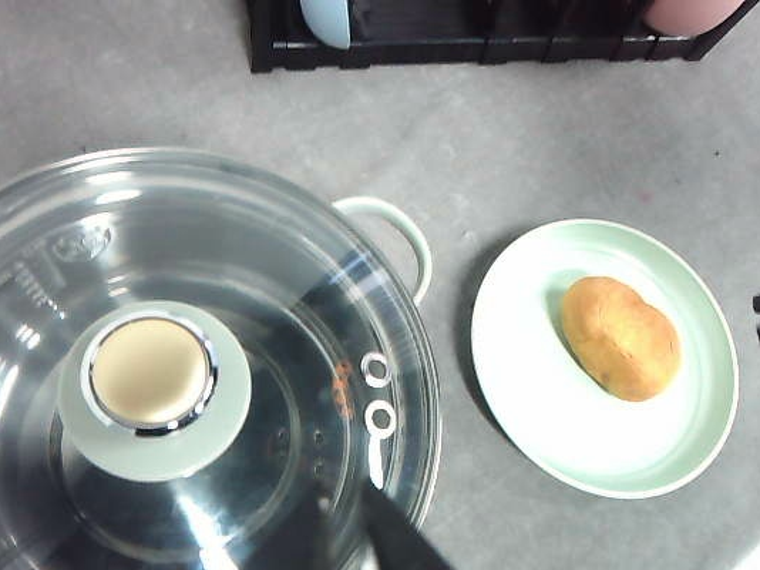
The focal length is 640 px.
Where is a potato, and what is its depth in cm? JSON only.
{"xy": [625, 342], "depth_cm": 43.9}
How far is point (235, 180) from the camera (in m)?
0.314
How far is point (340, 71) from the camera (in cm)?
51.6
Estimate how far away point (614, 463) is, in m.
0.462
